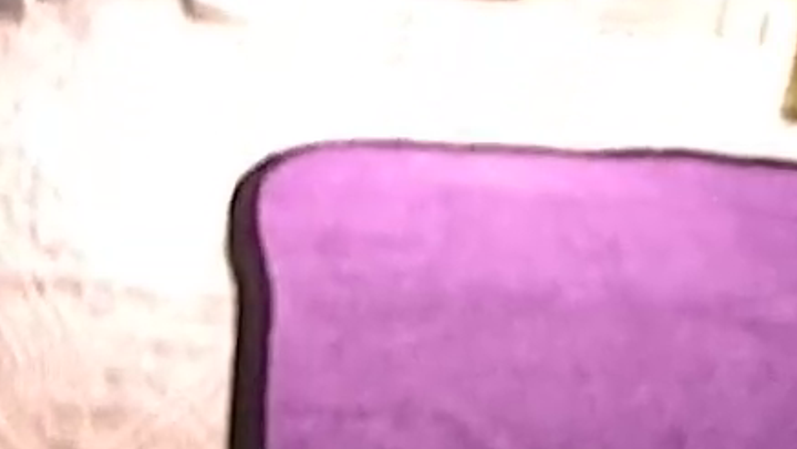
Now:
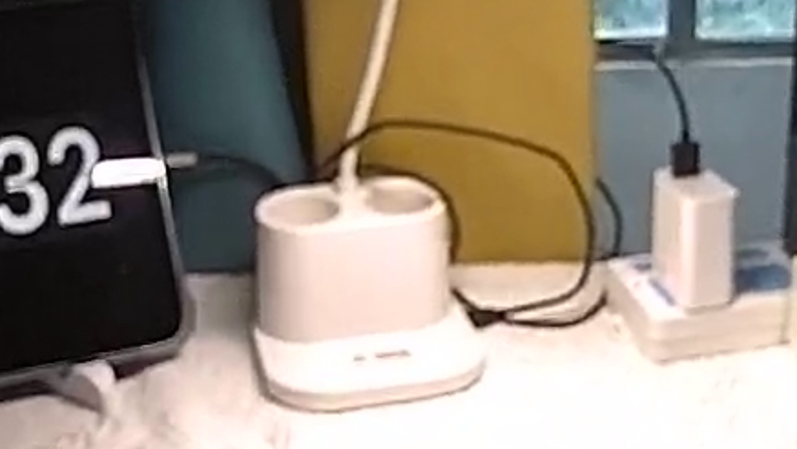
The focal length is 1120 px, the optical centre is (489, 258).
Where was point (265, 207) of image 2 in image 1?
out of view
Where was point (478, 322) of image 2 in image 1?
out of view
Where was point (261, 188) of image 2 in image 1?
out of view
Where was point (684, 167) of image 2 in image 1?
out of view
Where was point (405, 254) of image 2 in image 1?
out of view
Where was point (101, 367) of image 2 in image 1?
out of view
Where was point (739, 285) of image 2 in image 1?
out of view
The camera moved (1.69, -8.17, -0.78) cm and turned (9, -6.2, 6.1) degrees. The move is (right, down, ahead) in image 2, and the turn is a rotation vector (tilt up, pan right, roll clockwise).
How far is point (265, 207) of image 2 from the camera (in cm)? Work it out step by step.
In image 1: out of view, so can't triangulate
Estimated depth ~ 52.9 cm
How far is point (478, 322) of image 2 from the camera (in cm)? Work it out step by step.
In image 1: out of view, so can't triangulate
Estimated depth ~ 57.1 cm
